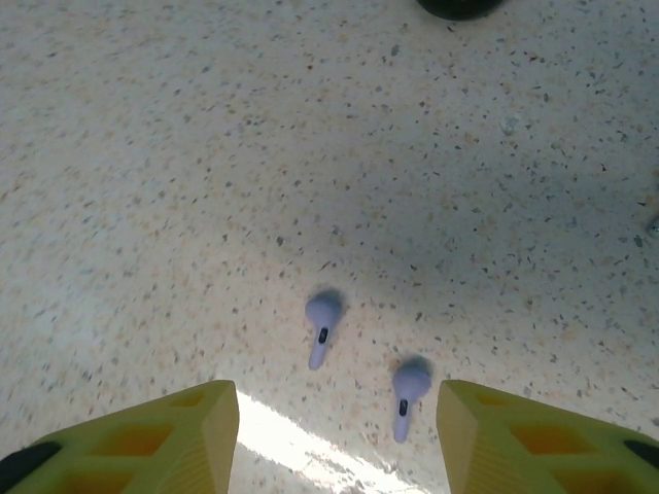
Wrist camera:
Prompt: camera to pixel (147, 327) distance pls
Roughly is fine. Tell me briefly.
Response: Somewhere near 20 centimetres.

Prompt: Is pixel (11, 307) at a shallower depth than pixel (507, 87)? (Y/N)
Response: N.

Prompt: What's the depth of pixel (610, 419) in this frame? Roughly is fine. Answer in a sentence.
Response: Pixel (610, 419) sits about 17 centimetres away.

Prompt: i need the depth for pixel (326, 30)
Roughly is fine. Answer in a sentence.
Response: Pixel (326, 30) sits about 20 centimetres away.

